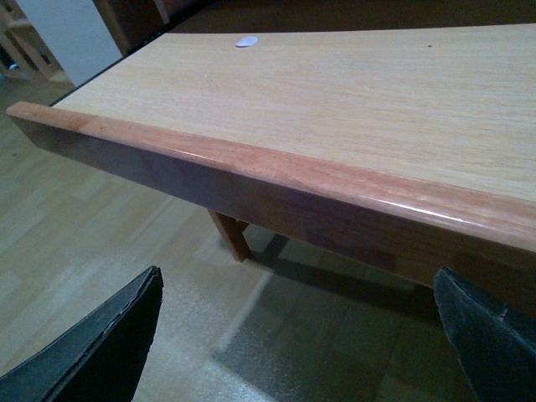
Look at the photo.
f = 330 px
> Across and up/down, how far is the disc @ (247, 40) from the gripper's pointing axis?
3.1 centimetres left; 4.5 centimetres up
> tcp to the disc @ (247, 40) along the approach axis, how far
roughly 30.9 centimetres
